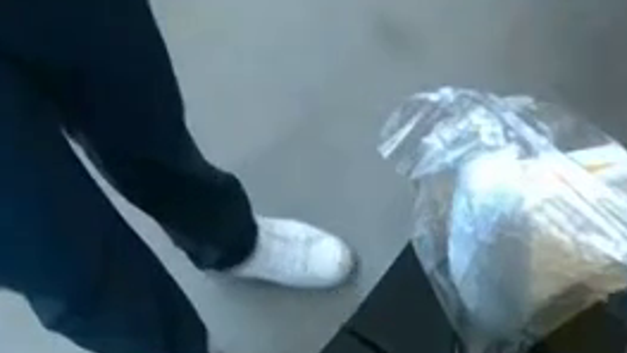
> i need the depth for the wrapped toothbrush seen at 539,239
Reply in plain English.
Around 8.3 centimeters.
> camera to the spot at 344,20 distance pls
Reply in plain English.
Estimated at 174.7 centimeters.
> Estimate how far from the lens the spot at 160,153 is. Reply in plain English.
I'd say 109.7 centimeters.
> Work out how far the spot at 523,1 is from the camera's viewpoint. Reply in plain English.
It's about 160.4 centimeters away.
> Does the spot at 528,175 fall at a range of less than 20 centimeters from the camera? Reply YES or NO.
YES
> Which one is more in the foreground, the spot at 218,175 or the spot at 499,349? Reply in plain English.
The spot at 499,349 is in front.
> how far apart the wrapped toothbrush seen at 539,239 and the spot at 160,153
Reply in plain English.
I'd say 104.1 centimeters.
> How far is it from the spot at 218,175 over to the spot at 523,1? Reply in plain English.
The distance is about 78.3 centimeters.
